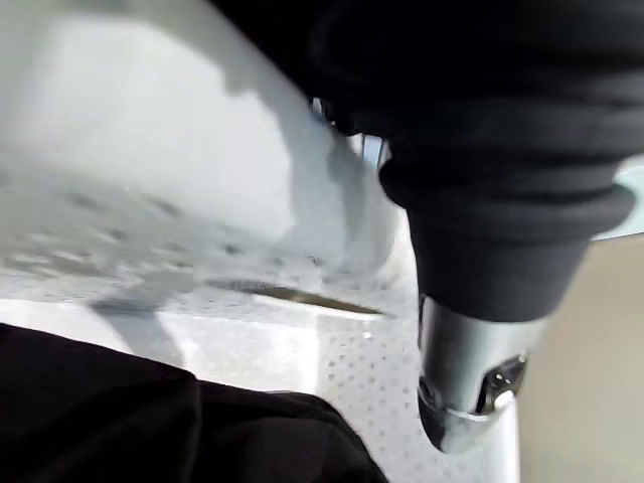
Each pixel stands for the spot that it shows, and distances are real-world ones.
<question>Quick check: how far is pixel <568, 210> from pixel <534, 100>?</question>
<answer>0.018m</answer>
<question>Quick check: how far is pixel <239, 201> from pixel <74, 260>?</question>
<answer>0.052m</answer>
<question>Quick check: how far is pixel <428, 361> from pixel <200, 287>?</question>
<answer>0.082m</answer>
<question>Please compare pixel <568, 210> and pixel <479, 391> and say which is nearer to the camera.</question>
<answer>Pixel <568, 210></answer>
<question>Along the viewing direction, how far away is pixel <74, 260>?</question>
<answer>0.081m</answer>
